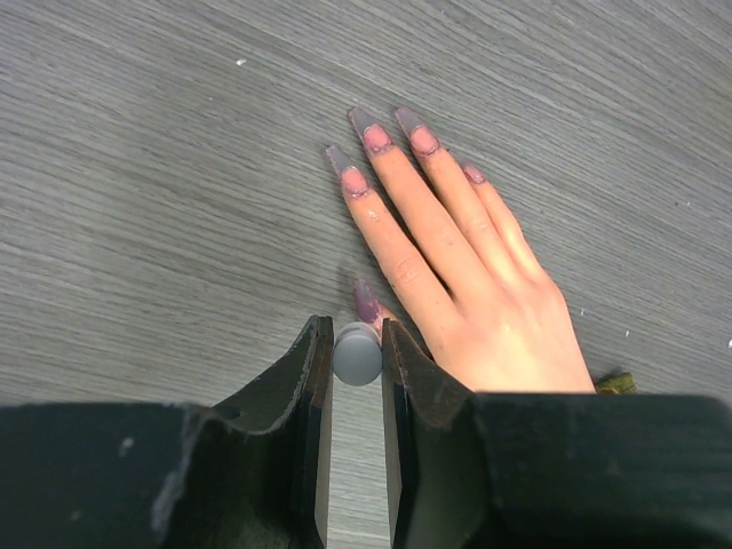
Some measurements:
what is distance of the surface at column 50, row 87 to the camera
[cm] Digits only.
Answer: 16.0
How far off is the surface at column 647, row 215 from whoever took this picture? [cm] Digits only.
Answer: 23.8
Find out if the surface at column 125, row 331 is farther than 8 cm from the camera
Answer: yes
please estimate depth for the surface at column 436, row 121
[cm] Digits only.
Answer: 19.9
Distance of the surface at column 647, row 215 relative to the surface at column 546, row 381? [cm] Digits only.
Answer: 11.4
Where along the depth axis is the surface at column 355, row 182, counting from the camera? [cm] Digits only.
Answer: 17.8
